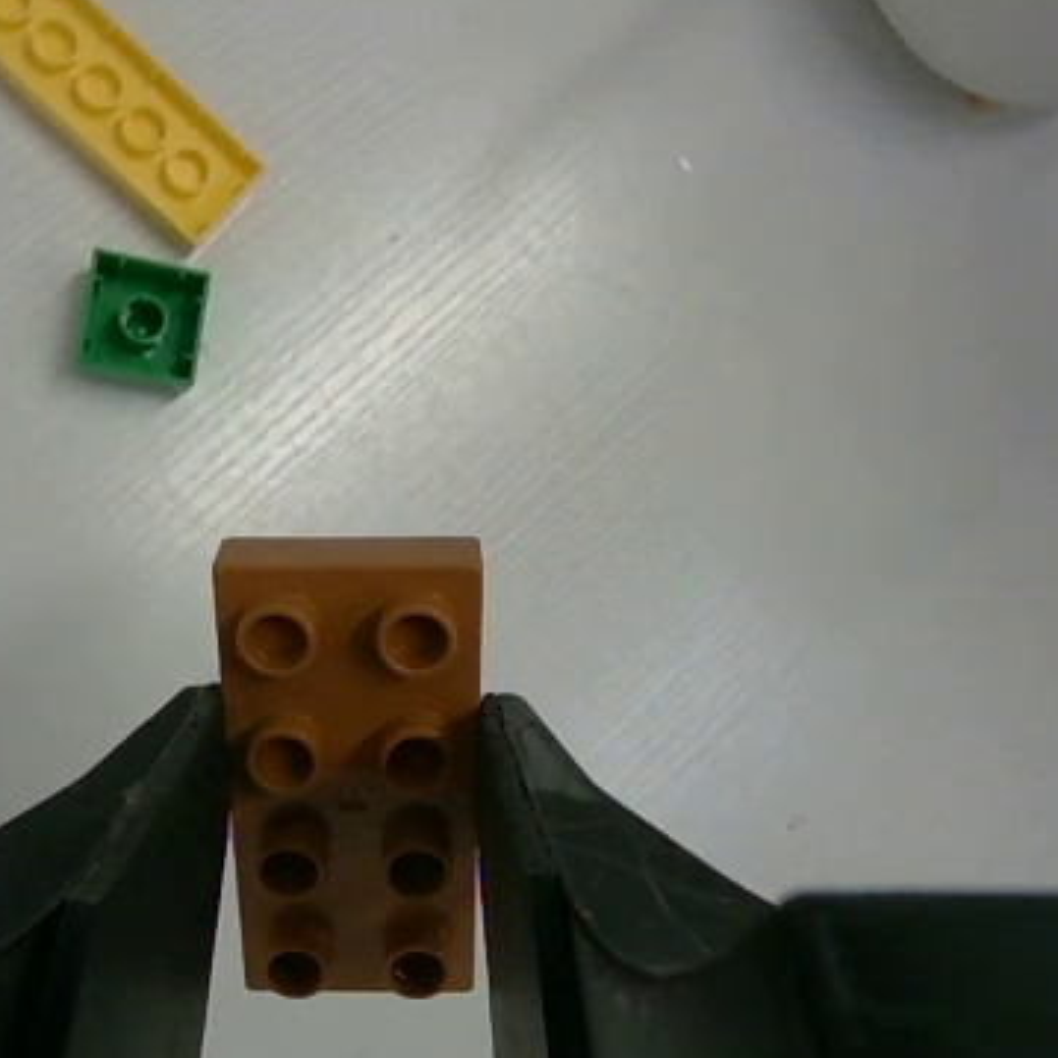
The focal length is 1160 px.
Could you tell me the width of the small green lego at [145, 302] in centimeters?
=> 3.1 centimeters
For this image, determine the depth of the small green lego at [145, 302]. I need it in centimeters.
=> 31.3 centimeters
